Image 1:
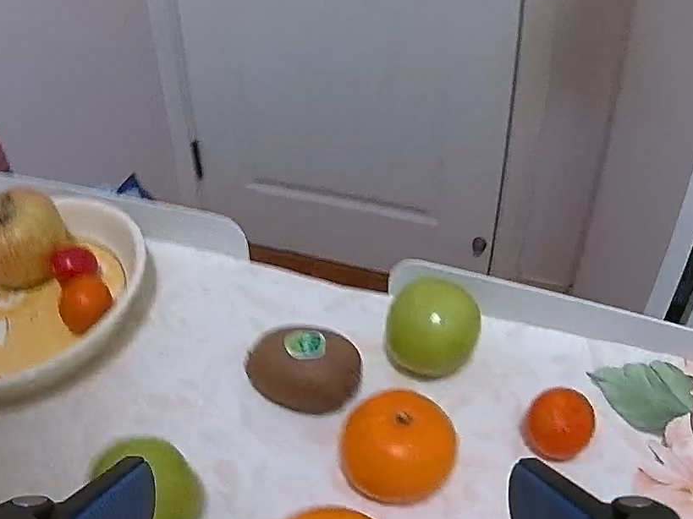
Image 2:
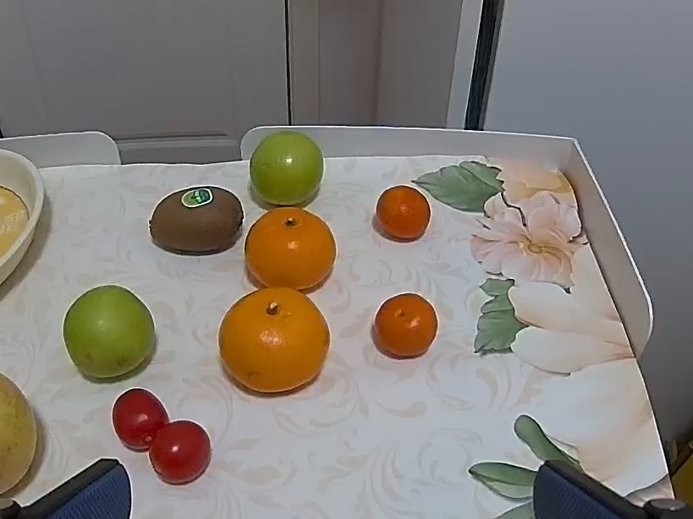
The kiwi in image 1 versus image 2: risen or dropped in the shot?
dropped
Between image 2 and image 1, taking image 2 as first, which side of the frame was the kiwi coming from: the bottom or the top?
the top
